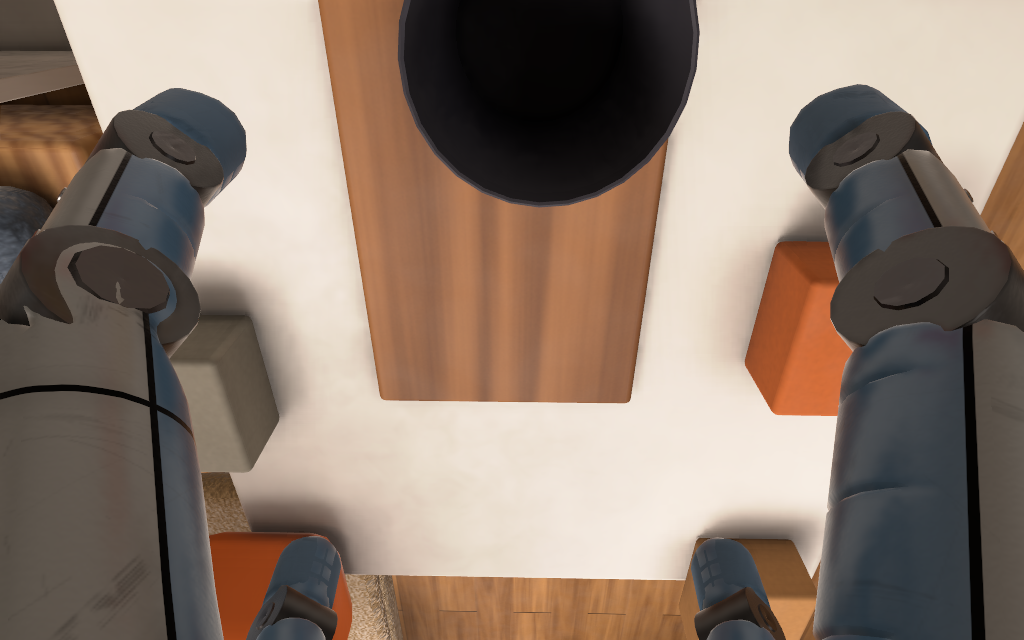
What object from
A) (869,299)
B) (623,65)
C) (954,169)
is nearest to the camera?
(869,299)

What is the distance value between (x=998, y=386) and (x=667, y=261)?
12.94 inches

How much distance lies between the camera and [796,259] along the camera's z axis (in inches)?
13.16

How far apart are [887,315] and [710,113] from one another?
0.294 meters

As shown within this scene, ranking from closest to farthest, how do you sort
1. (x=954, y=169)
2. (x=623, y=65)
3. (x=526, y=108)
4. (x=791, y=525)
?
1. (x=623, y=65)
2. (x=526, y=108)
3. (x=954, y=169)
4. (x=791, y=525)

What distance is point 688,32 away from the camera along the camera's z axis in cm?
18.5

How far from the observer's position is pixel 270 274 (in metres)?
0.379

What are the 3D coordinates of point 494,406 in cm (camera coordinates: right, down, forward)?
(-1.4, 6.8, 43.6)

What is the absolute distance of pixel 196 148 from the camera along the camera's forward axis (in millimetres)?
90

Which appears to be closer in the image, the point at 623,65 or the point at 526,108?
the point at 623,65

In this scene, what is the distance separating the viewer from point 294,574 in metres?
0.151

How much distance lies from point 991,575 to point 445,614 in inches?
79.29

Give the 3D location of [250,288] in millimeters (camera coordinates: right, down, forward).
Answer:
(-182, -22, 385)

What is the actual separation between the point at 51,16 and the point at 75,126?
20.6cm

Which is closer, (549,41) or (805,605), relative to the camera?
(549,41)

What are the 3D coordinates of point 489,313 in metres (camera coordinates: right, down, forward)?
(-0.015, -0.004, 0.376)

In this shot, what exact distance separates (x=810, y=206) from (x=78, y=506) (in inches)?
15.16

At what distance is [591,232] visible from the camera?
1.129 feet

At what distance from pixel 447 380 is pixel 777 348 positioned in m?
0.224

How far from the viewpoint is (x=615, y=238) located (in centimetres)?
34.6

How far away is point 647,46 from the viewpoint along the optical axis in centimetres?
24.0

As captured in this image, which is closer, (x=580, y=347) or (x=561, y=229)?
(x=561, y=229)

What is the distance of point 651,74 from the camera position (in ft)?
0.760
